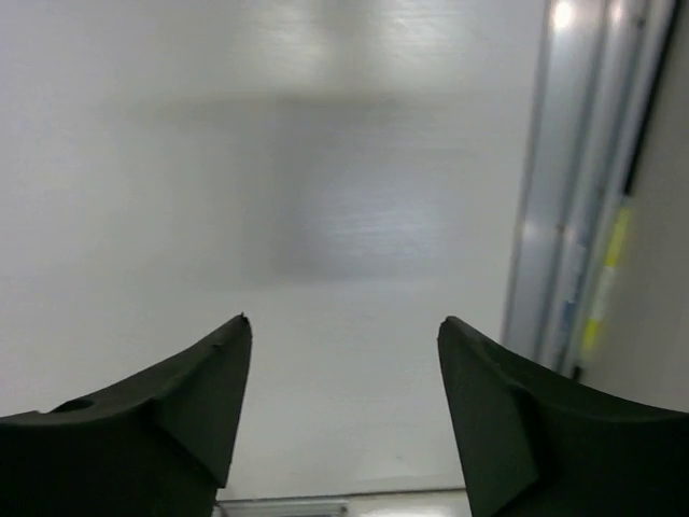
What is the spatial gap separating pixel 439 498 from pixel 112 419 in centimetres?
37.3

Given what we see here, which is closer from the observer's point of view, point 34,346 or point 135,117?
point 135,117

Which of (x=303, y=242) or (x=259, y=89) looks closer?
(x=259, y=89)

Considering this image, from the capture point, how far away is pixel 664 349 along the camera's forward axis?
27.0 cm

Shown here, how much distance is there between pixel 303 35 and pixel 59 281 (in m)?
0.208

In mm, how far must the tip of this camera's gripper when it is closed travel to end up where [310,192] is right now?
107

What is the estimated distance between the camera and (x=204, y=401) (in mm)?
101

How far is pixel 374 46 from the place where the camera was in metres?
0.200

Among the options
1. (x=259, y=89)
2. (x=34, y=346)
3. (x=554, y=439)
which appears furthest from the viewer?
(x=34, y=346)

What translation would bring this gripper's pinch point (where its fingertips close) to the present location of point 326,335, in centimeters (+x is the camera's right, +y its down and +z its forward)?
(-1.4, 2.6, 13.5)

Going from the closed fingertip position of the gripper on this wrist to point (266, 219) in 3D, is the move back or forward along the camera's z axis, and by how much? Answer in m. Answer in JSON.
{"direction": "forward", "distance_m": 0.093}

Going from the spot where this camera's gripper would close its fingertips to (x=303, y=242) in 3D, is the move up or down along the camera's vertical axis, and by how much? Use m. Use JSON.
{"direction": "up", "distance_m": 0.034}

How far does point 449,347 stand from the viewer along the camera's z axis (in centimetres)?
13.5

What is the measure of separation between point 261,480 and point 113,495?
33.4 cm

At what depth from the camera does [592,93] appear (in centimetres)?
21.6

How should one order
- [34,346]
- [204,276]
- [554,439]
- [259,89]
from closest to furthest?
1. [554,439]
2. [259,89]
3. [204,276]
4. [34,346]

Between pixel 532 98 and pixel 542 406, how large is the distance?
0.187 metres

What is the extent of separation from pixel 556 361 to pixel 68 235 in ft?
1.117

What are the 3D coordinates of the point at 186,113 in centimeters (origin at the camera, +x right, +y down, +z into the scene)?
(-8.4, -7.6, 21.4)

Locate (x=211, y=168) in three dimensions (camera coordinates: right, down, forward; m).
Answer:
(-0.076, -0.051, 0.227)

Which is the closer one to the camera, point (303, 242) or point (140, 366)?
point (303, 242)

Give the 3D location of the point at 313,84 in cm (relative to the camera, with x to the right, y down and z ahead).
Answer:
(-1.9, -8.8, 20.8)

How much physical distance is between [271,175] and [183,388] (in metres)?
0.160

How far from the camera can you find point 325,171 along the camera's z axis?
0.753 ft

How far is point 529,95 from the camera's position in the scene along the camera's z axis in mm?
212

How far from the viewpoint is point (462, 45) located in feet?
0.658

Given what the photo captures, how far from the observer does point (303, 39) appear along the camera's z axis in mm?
198
